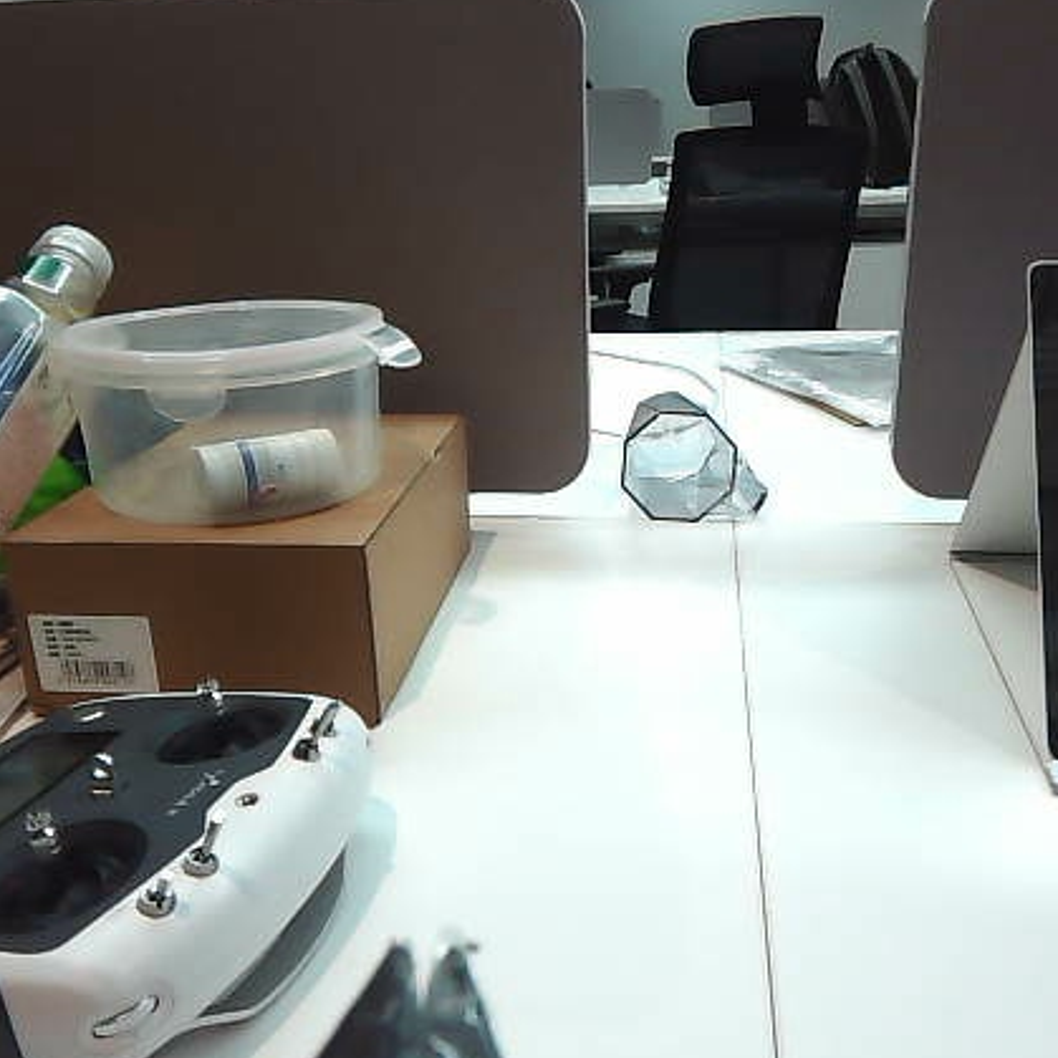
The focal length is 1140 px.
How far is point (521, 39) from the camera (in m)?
0.678
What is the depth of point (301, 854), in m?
0.364
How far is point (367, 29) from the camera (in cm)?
68.1
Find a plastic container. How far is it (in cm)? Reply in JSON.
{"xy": [223, 410], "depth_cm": 53.3}
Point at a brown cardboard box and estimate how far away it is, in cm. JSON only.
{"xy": [324, 599], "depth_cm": 52.1}
